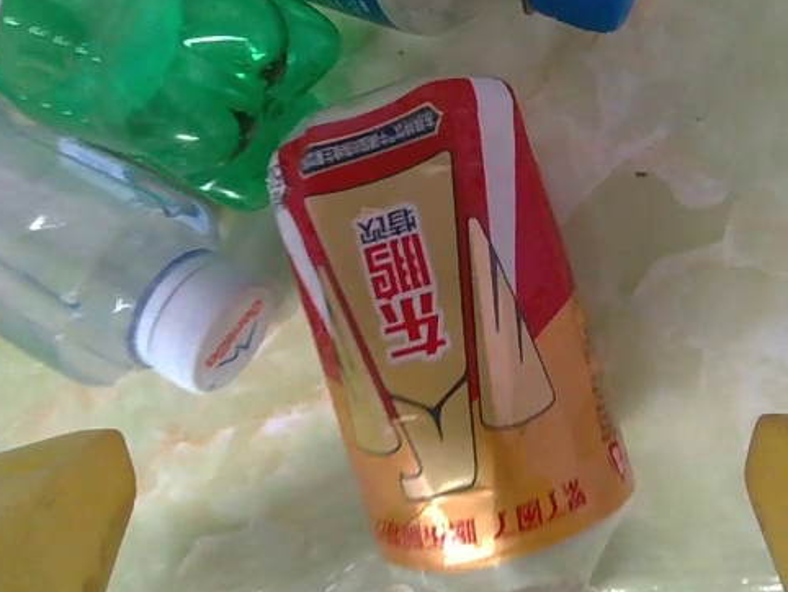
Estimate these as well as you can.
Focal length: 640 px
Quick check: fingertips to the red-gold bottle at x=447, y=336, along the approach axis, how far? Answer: About 2.8 centimetres.
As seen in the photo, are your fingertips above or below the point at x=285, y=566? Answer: Above.
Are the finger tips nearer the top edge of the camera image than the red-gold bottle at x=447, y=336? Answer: No.
